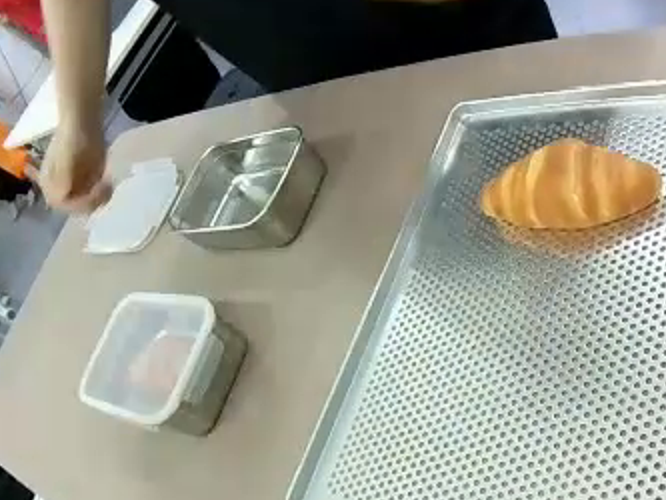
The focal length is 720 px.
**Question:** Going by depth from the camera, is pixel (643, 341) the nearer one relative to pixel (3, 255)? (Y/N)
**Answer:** Y.

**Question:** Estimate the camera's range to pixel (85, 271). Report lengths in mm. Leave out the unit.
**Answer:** 1052

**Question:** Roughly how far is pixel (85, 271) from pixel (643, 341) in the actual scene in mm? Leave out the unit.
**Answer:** 843

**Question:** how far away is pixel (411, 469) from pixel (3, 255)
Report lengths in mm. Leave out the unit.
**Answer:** 4270

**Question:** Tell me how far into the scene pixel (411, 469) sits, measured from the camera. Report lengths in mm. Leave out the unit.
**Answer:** 499

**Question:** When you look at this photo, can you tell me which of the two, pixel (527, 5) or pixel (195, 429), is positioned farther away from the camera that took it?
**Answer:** pixel (527, 5)

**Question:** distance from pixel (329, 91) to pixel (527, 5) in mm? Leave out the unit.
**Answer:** 282

